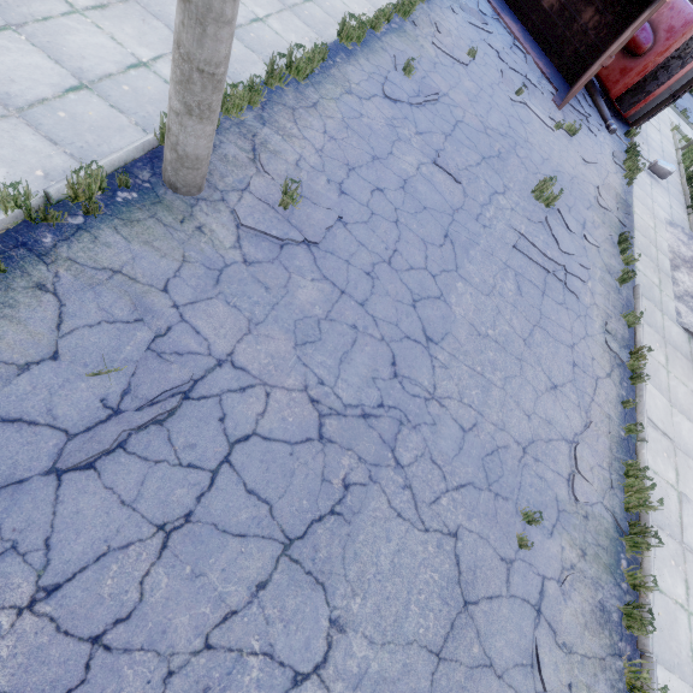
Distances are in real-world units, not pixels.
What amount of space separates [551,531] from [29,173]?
752cm

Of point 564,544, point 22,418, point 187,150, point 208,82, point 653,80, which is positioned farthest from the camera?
point 653,80

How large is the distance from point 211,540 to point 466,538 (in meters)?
2.93

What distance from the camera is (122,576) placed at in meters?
2.95

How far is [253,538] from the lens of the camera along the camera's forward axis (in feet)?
11.4

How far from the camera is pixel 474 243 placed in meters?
7.30

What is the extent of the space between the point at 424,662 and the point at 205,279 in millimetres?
4608

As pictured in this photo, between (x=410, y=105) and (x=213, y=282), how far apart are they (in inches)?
261

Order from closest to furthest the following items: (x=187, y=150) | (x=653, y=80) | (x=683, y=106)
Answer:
(x=187, y=150) < (x=653, y=80) < (x=683, y=106)

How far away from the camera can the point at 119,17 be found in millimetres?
5606

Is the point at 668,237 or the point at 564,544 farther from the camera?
the point at 668,237

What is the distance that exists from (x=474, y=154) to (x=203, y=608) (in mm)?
9554

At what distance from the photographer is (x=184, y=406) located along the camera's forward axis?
372 cm

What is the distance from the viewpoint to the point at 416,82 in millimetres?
9031

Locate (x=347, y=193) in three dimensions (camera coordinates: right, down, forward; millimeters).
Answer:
(3, -2431, 6239)

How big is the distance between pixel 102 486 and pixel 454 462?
3856 mm

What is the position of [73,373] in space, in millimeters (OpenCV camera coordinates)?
(-2432, 249, 3392)

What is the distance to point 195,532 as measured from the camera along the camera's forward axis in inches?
130

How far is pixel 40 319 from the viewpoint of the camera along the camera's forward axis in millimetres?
3482

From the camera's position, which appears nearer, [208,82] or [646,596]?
[208,82]

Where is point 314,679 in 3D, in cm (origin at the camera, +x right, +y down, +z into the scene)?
(-28, 289, 323)

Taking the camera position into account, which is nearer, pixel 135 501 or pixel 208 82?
pixel 135 501

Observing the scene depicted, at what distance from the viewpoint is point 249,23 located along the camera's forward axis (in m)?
7.01
